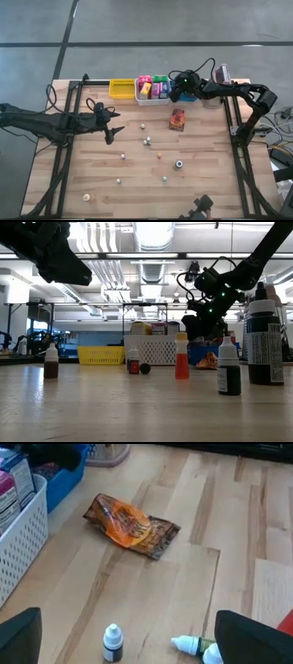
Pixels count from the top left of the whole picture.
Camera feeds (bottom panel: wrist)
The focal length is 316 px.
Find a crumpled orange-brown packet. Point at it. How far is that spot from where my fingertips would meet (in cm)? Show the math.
Where the fingertips would meet: at (129, 622), depth ~ 11.0 cm
Crumpled orange-brown packet: at (132, 526), depth ~ 43.0 cm
Ahead = object depth - fingertip depth = 43.0 - 11.0 = 32.0 cm
Right of the fingertips ~ 3.3 cm
Down from the fingertips ~ -7.5 cm
Straight-line distance = sqrt(ahead**2 + right**2 + down**2) = sqrt(32.0**2 + 3.3**2 + (-7.5)**2) = 33.0 cm
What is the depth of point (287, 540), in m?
0.420
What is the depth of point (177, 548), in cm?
41.5
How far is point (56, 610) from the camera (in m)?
0.350
